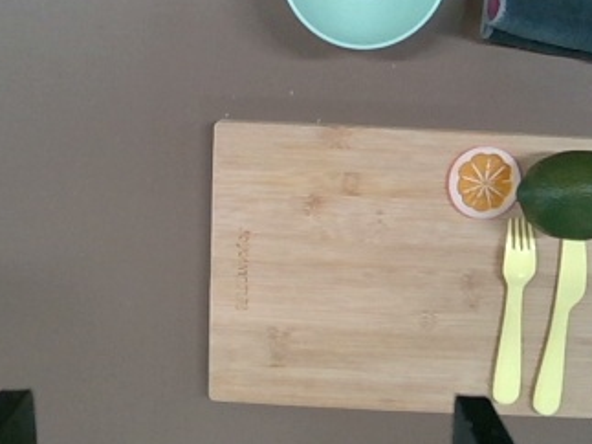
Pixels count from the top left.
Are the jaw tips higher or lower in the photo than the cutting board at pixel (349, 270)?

The jaw tips are lower in the photo.

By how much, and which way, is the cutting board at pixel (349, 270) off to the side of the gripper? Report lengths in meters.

Looks like 0.056 meters to the right.

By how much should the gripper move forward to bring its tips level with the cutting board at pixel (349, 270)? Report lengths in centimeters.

40.4 centimeters.

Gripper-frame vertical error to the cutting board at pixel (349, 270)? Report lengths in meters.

Move the gripper 0.082 meters down.

